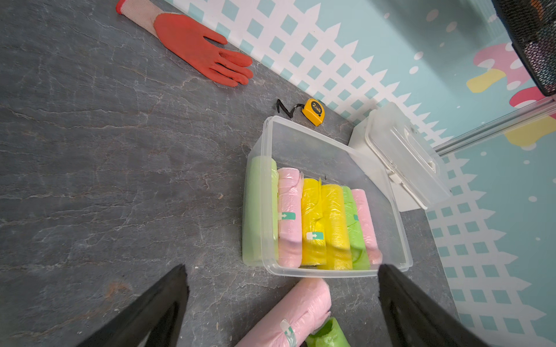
In a y-up frame laid over the photo, is the y component of the offset vector from the yellow roll at 336,237 toward the pink roll at 304,307 negative or positive?
Answer: negative
Scanning the camera image from right to left, does the light green roll at 360,258 show up earlier than the gripper?
Answer: yes
If the arm jogs its gripper a bit to the left in the camera image, does that move it away from or toward the yellow roll at 336,237?
Answer: away from
